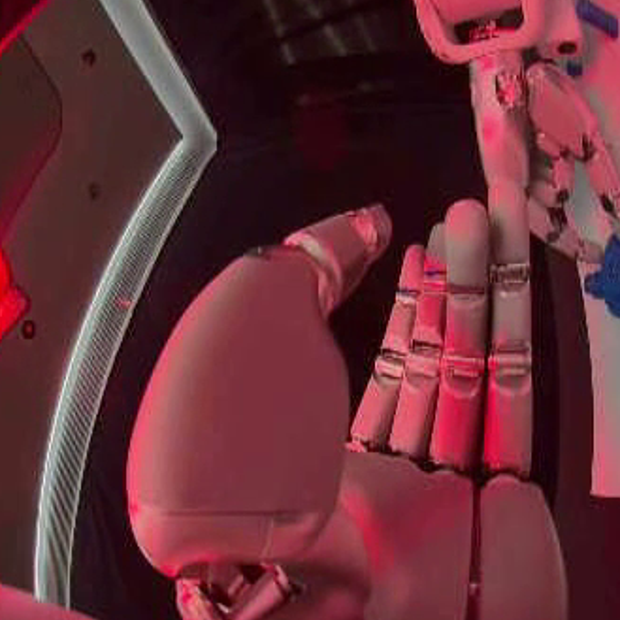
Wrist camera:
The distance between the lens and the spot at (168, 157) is 1.53 m.
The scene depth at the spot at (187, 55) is 1.40 m.
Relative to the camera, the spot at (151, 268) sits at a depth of 1.38 m.
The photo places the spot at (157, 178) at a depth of 1.47 m.
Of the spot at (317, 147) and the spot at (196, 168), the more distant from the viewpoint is the spot at (196, 168).
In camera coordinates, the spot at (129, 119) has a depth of 1.29 m.
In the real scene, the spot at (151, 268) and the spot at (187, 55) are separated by 1.29 m, point to point.
